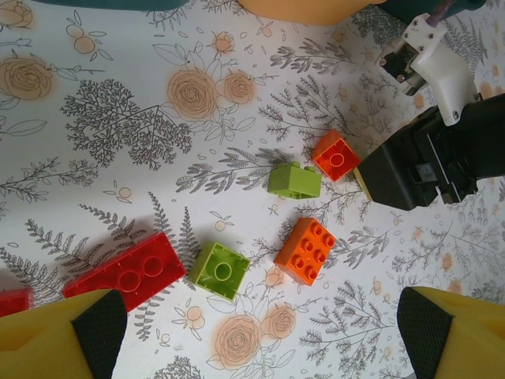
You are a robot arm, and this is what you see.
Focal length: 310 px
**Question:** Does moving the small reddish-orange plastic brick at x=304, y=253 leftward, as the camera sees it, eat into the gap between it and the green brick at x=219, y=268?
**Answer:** Yes.

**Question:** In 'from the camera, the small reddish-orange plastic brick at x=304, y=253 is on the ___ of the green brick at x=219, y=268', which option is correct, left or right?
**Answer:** Right.

